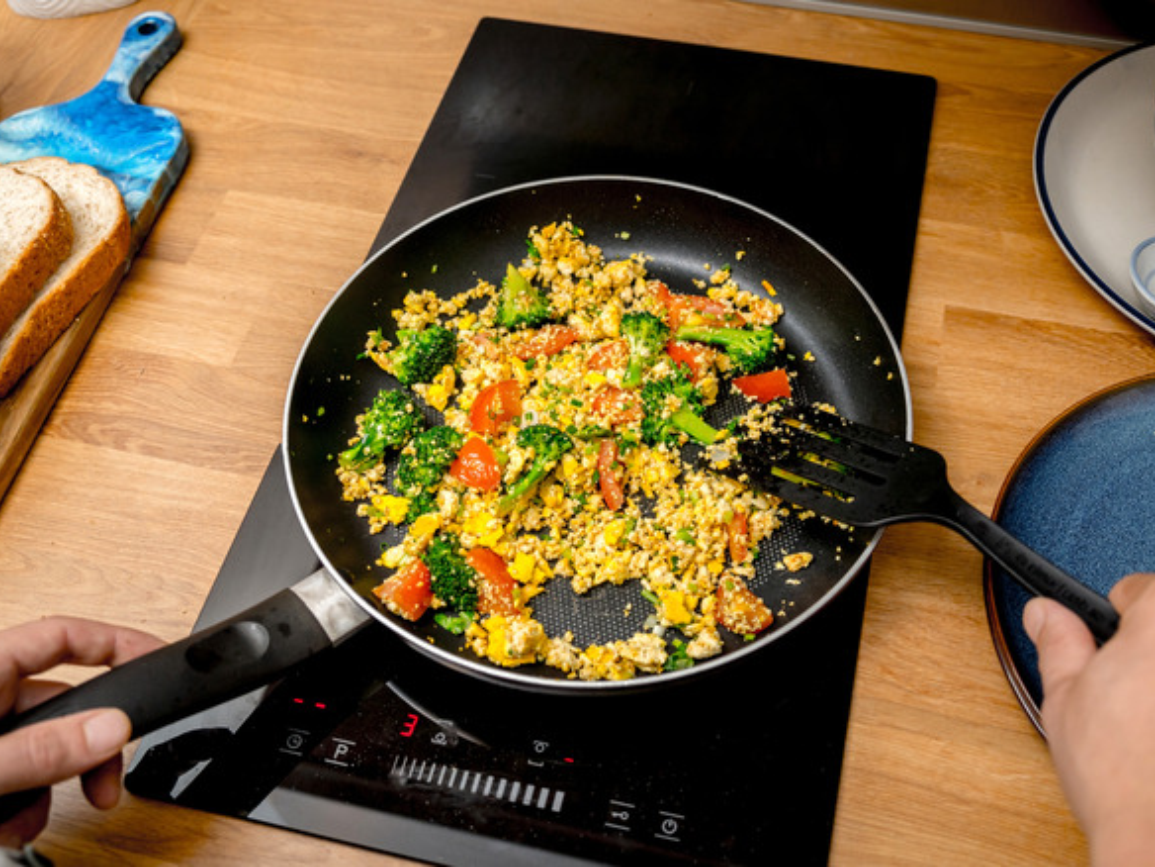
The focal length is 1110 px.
Operator: Looking at this picture, how long is the broccoli floret at (x=736, y=345), in inches? No need to be exact.
Robot: 2 inches
Operator: Where along the depth axis is the black spatula at (x=898, y=495), counting from the camera?
A) 17 inches B) 28 inches C) 71 inches D) 44 inches
Robot: A) 17 inches
